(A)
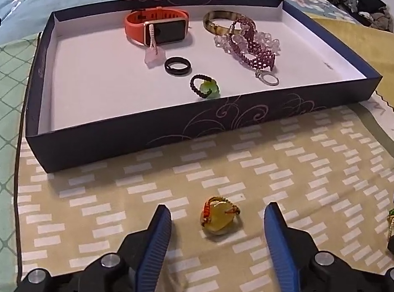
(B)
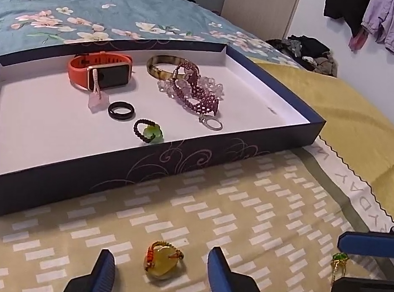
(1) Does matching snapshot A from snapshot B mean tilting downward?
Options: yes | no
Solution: yes
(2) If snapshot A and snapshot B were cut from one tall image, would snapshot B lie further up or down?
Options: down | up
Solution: up
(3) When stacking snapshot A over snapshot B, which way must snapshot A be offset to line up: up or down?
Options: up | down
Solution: down
